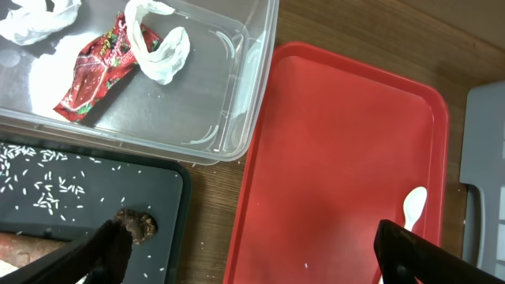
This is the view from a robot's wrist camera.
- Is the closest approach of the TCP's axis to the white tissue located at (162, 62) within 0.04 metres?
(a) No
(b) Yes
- (a)
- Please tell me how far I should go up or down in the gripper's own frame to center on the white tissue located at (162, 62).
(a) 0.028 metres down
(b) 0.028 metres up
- (b)
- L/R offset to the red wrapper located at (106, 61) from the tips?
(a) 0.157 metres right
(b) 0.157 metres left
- (b)
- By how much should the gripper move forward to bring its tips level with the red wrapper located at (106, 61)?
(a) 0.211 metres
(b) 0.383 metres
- (a)
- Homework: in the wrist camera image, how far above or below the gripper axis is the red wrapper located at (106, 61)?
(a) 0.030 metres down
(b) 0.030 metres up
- (b)
